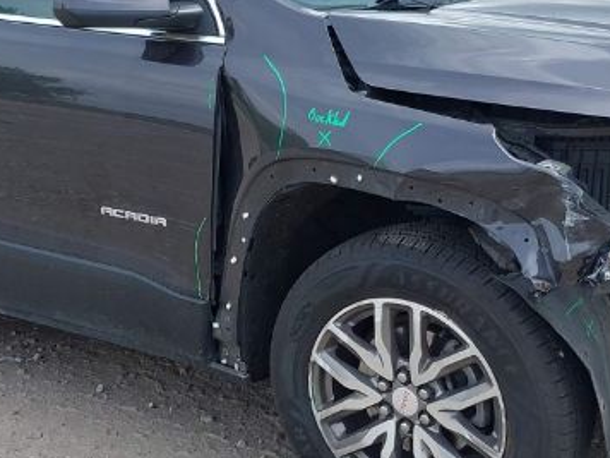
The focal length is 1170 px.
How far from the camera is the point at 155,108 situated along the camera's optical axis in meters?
3.31

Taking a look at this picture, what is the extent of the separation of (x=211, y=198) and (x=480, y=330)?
852 millimetres

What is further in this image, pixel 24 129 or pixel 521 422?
pixel 24 129

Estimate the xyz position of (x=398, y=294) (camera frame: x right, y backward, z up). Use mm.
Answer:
(239, -3026, -166)

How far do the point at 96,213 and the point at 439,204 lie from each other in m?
1.14

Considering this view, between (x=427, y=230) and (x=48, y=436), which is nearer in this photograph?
(x=427, y=230)

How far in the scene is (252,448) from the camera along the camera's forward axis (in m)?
3.81

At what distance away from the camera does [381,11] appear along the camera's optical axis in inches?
131

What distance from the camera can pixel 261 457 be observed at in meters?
3.76

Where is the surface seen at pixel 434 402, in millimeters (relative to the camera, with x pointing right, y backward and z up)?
(336, -3080, -449)

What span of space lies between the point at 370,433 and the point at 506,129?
905 millimetres

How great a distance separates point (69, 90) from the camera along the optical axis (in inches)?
137

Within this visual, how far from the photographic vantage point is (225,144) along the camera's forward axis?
3237 millimetres

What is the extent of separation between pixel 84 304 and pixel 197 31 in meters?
0.96

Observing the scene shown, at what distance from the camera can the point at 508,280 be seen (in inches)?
112

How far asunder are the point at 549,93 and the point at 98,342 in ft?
7.91

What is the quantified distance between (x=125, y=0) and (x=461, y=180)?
1028mm

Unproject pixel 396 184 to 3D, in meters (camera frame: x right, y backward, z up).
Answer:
(0.23, -2.96, 0.11)

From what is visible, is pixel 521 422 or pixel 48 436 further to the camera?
pixel 48 436

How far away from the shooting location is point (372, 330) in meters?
3.17

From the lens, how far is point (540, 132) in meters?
2.94
